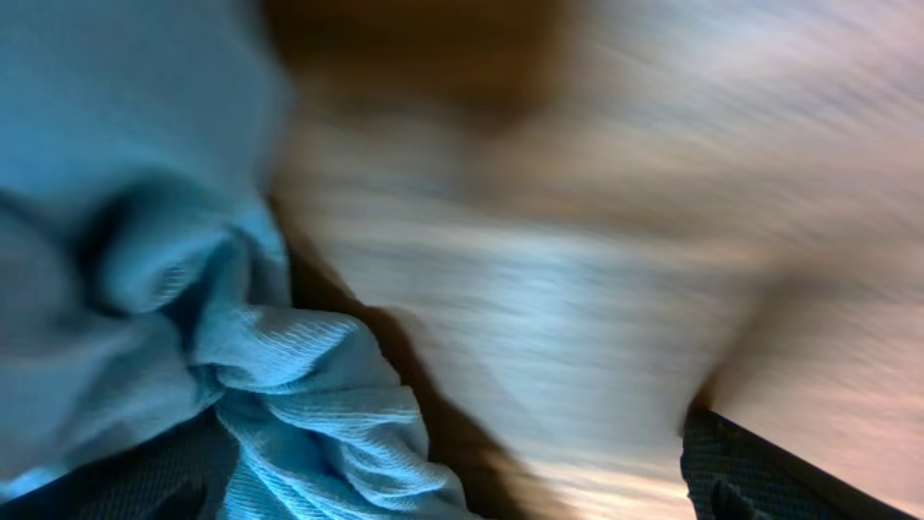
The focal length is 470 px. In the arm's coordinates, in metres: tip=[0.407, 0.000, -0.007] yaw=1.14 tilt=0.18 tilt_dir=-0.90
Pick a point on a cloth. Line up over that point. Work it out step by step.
Cloth: at (155, 332)
Where the gripper would land: (461, 411)
Offset right in the picture ≈ -0.049 m
Offset up in the picture ≈ 0.029 m
Picture right, in the arm's axes = (cos(yaw), sin(yaw)) = (cos(1.14), sin(1.14)) = (0.418, 0.909)
Picture up, in the arm's axes = (-sin(yaw), cos(yaw)) = (-0.909, 0.418)
Move = offset right × picture right + offset up × picture up = -0.049 × (0.418, 0.909) + 0.029 × (-0.909, 0.418) = (-0.047, -0.032) m
Goal = tip + move = (0.407, 0.000) + (-0.047, -0.032) = (0.360, -0.032) m
Length of the move = √((-0.047)² + (-0.032)²) = 0.057 m
Lined up to begin with (within 0.02 m)? 0.057 ≥ 0.02, so no
